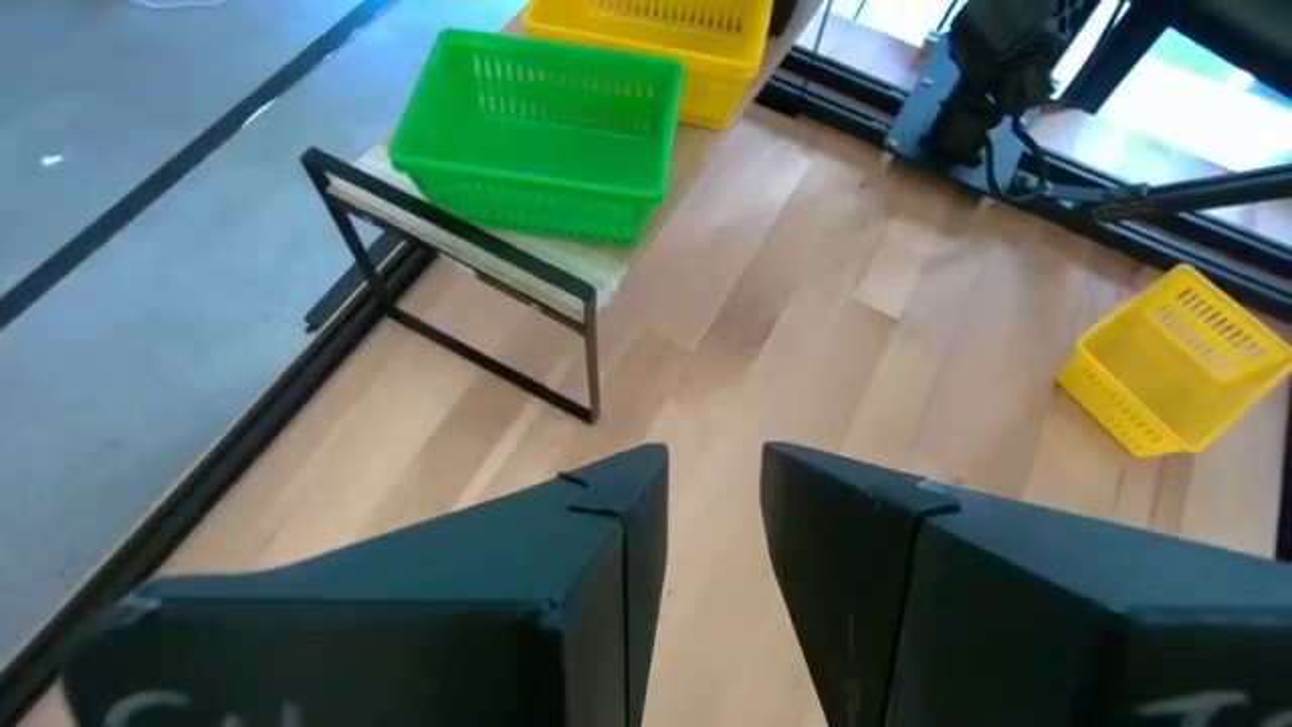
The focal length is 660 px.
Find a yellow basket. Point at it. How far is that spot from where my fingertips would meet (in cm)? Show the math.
Where the fingertips would meet: pixel (712, 482), depth: about 11.0 cm
Yellow basket: pixel (1177, 362), depth: about 58.9 cm
Ahead = object depth - fingertip depth = 58.9 - 11.0 = 47.9 cm
Right of the fingertips: about 47.0 cm
Down from the fingertips: about -2.4 cm
Distance = sqrt(ahead^2 + right^2 + down^2) = sqrt(47.9^2 + 47.0^2 + (-2.4)^2) = 67.2 cm
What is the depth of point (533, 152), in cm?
42.8
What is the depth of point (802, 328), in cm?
57.5
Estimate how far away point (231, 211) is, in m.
1.38
